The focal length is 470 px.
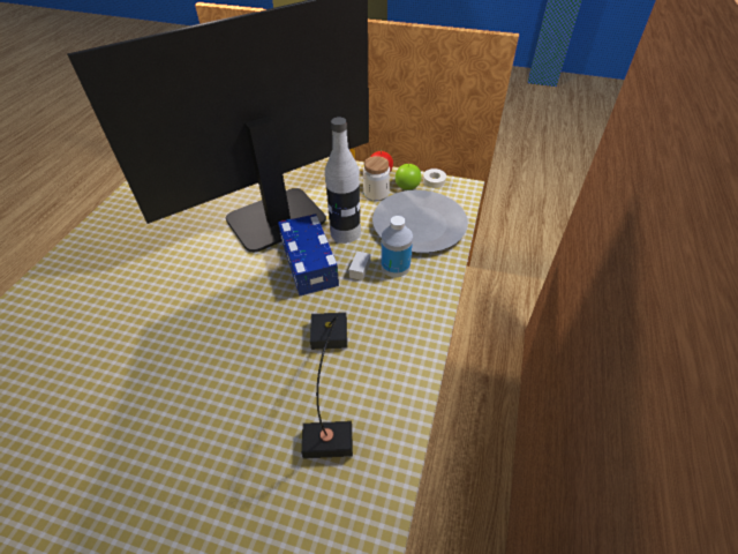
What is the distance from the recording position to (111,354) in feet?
3.044

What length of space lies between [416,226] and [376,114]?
22.76 inches

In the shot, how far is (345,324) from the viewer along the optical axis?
3.061ft

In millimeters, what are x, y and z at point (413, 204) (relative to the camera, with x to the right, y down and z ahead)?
(116, -189, 1226)

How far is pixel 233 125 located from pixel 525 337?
1.216 m

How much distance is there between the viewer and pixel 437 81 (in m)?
1.423

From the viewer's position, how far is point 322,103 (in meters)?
1.058

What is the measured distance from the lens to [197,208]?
123.4cm

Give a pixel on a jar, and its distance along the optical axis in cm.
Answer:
(376, 178), 119.0 cm

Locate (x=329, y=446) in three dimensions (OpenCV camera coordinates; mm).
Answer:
(-65, 277, 769)

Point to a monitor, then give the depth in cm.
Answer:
(232, 109), 94.8 cm

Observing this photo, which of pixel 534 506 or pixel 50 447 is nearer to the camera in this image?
pixel 50 447

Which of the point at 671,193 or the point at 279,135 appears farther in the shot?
the point at 279,135

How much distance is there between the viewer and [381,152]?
1.279 metres

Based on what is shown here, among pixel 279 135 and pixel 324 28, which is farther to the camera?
pixel 279 135

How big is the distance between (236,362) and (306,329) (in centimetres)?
15.0

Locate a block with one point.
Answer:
(360,266)

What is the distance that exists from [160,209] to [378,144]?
864 millimetres

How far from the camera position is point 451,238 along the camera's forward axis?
1.127 m

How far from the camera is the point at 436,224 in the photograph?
117.6cm
